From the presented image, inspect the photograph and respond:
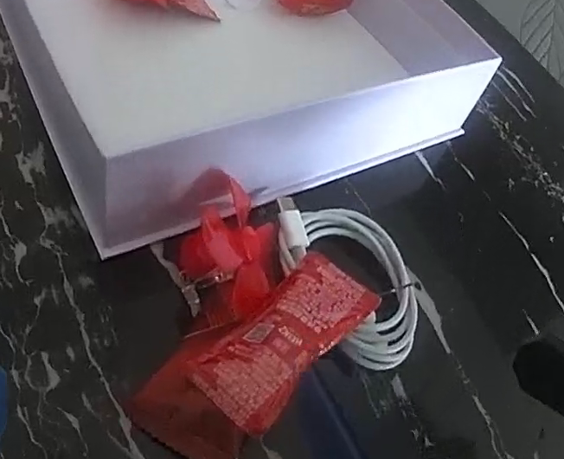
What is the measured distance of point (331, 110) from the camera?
207mm

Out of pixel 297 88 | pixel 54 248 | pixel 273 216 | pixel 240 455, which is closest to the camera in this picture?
pixel 240 455

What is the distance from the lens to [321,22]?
32.7 cm

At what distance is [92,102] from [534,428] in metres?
0.262

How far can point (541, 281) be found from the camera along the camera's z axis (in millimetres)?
263

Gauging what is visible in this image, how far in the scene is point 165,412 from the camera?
16.8cm

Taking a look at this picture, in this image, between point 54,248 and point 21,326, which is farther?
point 54,248

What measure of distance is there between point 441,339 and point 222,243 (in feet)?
0.363

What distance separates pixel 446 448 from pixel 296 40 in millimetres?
237

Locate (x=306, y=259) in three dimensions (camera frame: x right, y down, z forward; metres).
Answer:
(0.010, 0.012, 0.212)

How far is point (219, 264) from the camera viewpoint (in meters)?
0.177

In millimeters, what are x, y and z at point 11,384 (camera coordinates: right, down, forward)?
(-94, 56, 165)

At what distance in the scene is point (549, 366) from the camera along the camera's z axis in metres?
0.124

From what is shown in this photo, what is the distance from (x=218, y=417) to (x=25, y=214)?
116 mm

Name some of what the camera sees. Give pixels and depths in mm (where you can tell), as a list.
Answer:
- black marble table (18, 322): 178 mm
- coiled white cable (401, 323)
- flat red snack packet (259, 358): 174 mm
- open white gift box (259, 158): 208 mm
- red plastic fan (224, 245): 183 mm

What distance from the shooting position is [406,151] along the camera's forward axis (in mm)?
281

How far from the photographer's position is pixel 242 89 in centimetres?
27.3

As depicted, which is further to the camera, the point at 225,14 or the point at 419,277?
the point at 225,14
